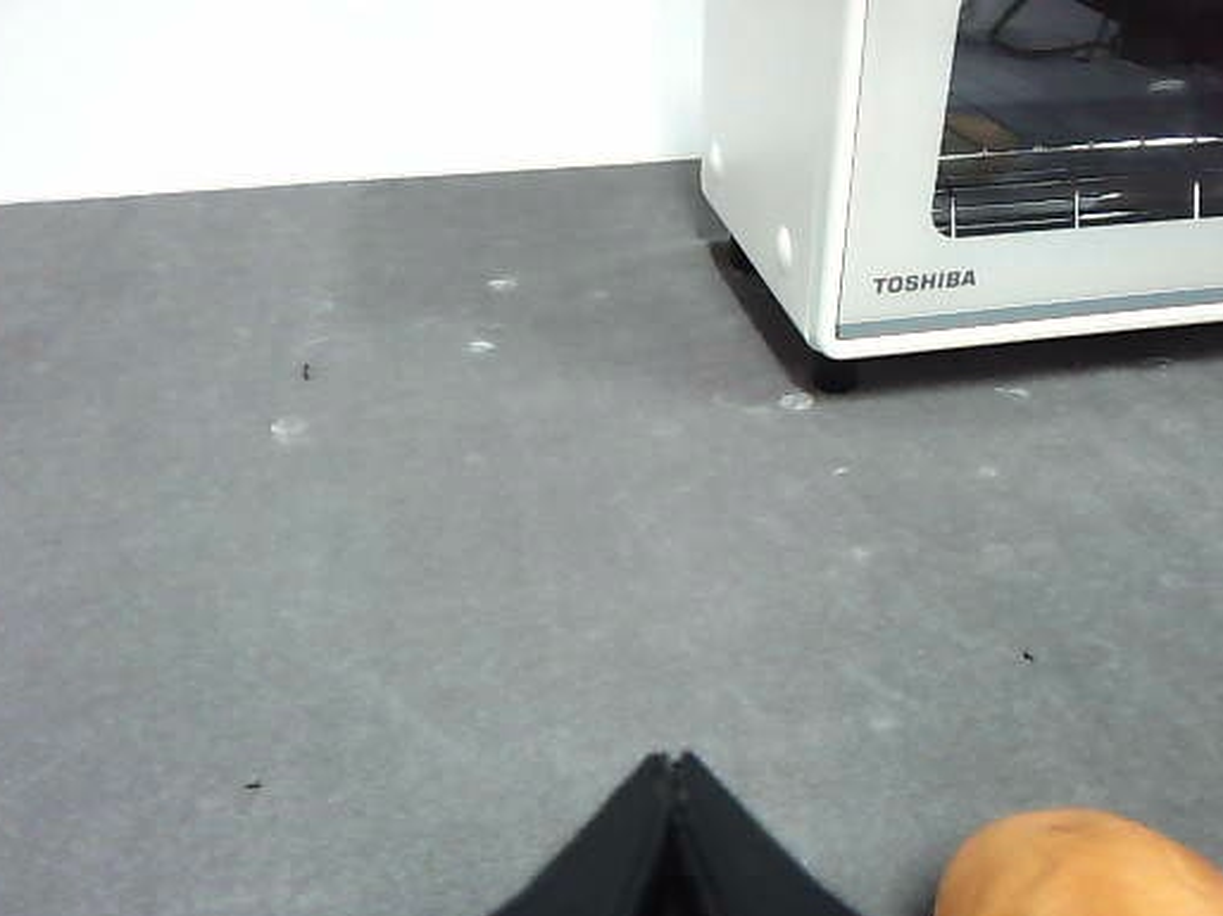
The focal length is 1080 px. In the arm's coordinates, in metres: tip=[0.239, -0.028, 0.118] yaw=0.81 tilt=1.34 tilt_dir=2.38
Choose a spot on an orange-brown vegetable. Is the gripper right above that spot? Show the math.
Orange-brown vegetable: at (1107, 905)
Where the gripper would land: below the image
Gap right in the image ≈ 0.072 m
Gap up in the image ≈ 0.034 m
Image right, in the arm's axes = (cos(yaw), sin(yaw)) = (cos(0.81), sin(0.81)) = (0.689, 0.724)
Image up, in the arm's axes = (-sin(yaw), cos(yaw)) = (-0.724, 0.689)
Move = gap right × image right + gap up × image up = 0.072 × (0.689, 0.724) + 0.034 × (-0.724, 0.689) = (0.025, 0.076) m
New position = tip + move = (0.239, -0.028) + (0.025, 0.076) = (0.264, 0.048) m
Distance to move = √(0.025² + 0.076²) = 0.080 m
Lined up (within 0.02 m)? 0.080 ≥ 0.02, so no
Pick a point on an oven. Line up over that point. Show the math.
Oven: at (1081, 167)
Where the gripper would land: below the image
Gap right in the image ≈ 0.149 m
Gap up in the image ≈ 0.328 m
Image right, in the arm's axes = (cos(yaw), sin(yaw)) = (cos(0.81), sin(0.81)) = (0.689, 0.724)
Image up, in the arm's axes = (-sin(yaw), cos(yaw)) = (-0.724, 0.689)
Move = gap right × image right + gap up × image up = 0.149 × (0.689, 0.724) + 0.328 × (-0.724, 0.689) = (-0.135, 0.334) m
New position = tip + move = (0.239, -0.028) + (-0.135, 0.334) = (0.104, 0.306) m
Distance to move = √((-0.135)² + 0.334²) = 0.360 m
Lined up before the move (within 0.02 m)? 0.360 ≥ 0.02, so no
